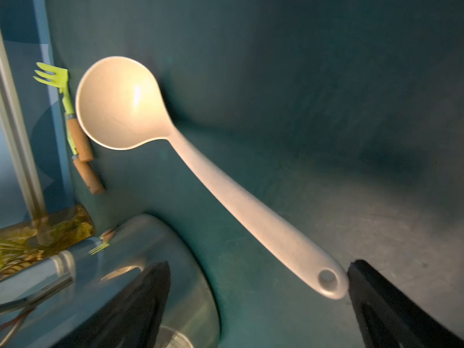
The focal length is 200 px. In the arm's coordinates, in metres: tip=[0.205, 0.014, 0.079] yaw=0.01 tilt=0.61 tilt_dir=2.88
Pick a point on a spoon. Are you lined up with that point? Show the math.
Spoon: pixel (247, 217)
Going straight down, the gripper lands at: (274, 253)
Error right in the image ≈ -0.022 m
Error up in the image ≈ 0.012 m
Image right, in the arm's axes = (cos(yaw), sin(yaw)) = (cos(0.01), sin(0.01)) = (1.000, 0.010)
Image up, in the arm's axes = (-sin(yaw), cos(yaw)) = (-0.010, 1.000)
Move = error right × image right + error up × image up = -0.022 × (1.000, 0.010) + 0.012 × (-0.010, 1.000) = (-0.022, 0.012) m
Goal = tip + move = (0.205, 0.014) + (-0.022, 0.012) = (0.183, 0.026) m
Length of the move = √((-0.022)² + 0.012²) = 0.025 m
Lined up (within 0.02 m)? 0.025 ≥ 0.02, so no
